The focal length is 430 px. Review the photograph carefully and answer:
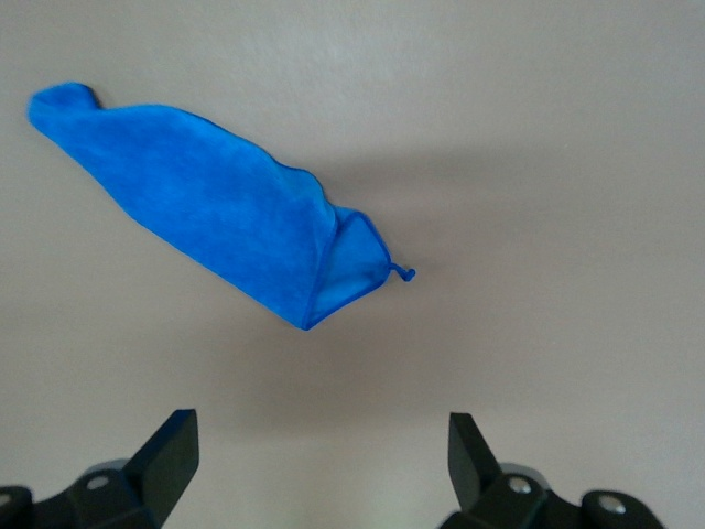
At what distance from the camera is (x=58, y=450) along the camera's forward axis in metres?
0.494

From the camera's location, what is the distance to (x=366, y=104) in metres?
0.371

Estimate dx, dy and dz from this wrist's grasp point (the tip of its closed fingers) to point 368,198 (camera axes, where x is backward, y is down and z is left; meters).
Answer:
(-0.237, -0.123, -0.023)

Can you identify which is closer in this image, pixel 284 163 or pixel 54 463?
pixel 284 163

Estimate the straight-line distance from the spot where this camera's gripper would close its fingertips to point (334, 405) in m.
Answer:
0.329

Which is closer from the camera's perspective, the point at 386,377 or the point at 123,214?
the point at 123,214

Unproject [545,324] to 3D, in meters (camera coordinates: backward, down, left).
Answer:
(-0.447, 0.061, -0.201)

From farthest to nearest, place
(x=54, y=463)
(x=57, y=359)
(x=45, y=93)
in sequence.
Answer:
(x=54, y=463)
(x=57, y=359)
(x=45, y=93)

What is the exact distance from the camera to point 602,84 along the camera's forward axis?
0.367 metres

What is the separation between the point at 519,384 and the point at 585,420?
99mm

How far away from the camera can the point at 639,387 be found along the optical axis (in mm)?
476

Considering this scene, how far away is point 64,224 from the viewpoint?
0.403m

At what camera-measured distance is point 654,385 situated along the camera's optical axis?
1.560 ft

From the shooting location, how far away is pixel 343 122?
1.234 ft

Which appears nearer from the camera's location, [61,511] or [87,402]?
[61,511]

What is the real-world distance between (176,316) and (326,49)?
0.969 feet

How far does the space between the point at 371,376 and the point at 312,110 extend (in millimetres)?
279

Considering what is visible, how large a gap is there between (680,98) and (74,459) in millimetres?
734

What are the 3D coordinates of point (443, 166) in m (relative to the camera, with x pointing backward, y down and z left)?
(-0.390, -0.091, -0.081)

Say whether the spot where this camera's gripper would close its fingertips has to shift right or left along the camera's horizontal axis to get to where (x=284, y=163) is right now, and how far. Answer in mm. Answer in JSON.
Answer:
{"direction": "left", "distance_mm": 54}

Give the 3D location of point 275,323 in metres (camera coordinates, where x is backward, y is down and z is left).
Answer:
(-0.443, 0.059, 0.082)

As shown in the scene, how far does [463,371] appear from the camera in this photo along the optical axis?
46.6 cm

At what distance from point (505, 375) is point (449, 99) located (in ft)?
0.966

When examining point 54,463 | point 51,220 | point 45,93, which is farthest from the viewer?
point 54,463

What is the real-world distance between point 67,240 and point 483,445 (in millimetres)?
431

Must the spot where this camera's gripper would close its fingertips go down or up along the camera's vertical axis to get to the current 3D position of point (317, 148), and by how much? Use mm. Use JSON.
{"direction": "up", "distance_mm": 166}

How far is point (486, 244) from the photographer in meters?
0.416
